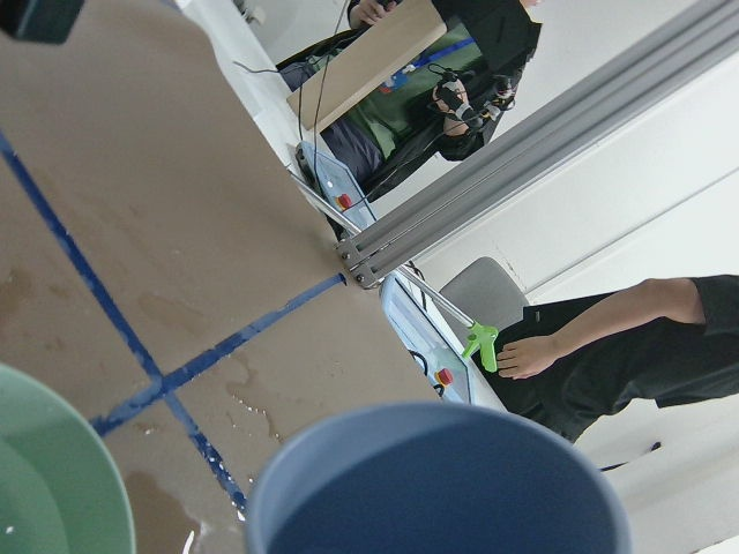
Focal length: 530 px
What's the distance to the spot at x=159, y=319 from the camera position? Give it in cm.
Roughly 33.0 centimeters.
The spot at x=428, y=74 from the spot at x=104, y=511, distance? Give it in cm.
Estimated: 153.1 centimeters.
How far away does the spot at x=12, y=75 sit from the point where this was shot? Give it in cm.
Approximately 33.7 centimeters.
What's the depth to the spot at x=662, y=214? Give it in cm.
Around 234.9 centimeters.
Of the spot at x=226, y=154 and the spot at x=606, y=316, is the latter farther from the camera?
Yep
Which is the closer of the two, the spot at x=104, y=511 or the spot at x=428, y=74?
That would be the spot at x=104, y=511.
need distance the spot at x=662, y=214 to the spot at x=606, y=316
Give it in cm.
Best guess: 151.1 centimeters.
